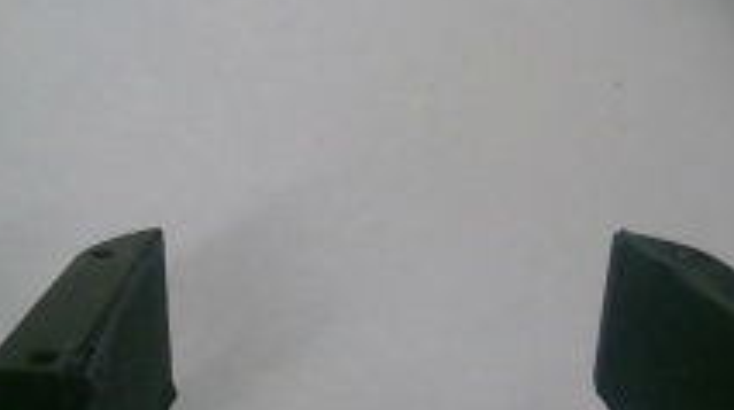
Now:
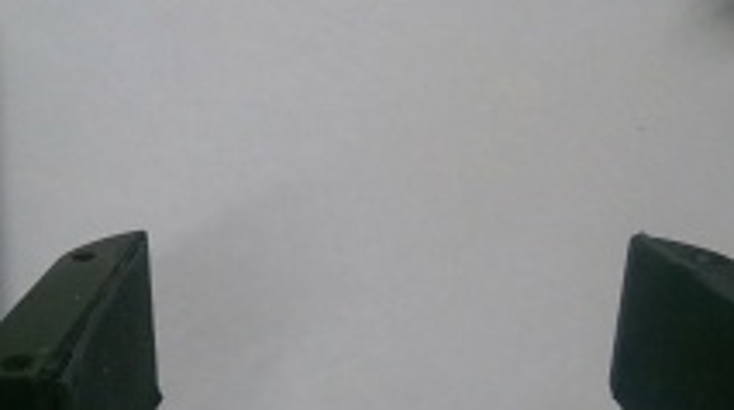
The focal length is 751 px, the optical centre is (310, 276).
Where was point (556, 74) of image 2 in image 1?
[528, 24]
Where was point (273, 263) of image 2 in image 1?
[222, 206]
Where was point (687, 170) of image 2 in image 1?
[663, 127]
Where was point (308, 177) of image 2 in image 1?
[262, 117]
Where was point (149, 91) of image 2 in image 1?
[87, 20]
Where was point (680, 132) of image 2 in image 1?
[656, 89]
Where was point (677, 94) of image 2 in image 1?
[652, 51]
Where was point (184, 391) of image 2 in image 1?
hidden
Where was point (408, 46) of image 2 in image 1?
out of view
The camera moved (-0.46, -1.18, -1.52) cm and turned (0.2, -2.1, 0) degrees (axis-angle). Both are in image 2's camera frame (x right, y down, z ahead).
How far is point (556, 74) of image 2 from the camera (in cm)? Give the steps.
Same point in image 1: (528, 24)
Lens distortion: small
Corrected for the turn = (528, 24) rotated by (-0.2, 2.1, 0) degrees = (558, 24)
Disparity in y = 24 − 74 = -50 px
Pixels from centre = 24 − 276 = -252 px
Depth = (focal length × move down − pixels from centre × move ahead) ÷ disparity = (751 × (-1.18) − (-252) × (-1.52)) ÷ (-50) = (-886.18 − 383.04) ÷ (-50) = -1269.22 ÷ (-50) = 25.4 cm
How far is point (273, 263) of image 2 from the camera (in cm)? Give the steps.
Same point in image 1: (222, 206)
Lens distortion: small
Corrected for the turn = (222, 206) rotated by (-0.2, 2.1, 0) degrees = (250, 209)
Disparity in y = 209 − 263 = -54 px
Pixels from centre = 209 − 276 = -67 px
Depth = (focal length × move down − pixels from centre × move ahead) ÷ disparity = (751 × (-1.18) − (-67) × (-1.52)) ÷ (-54) = (-886.18 − 101.84) ÷ (-54) = -988.02 ÷ (-54) = 18.3 cm
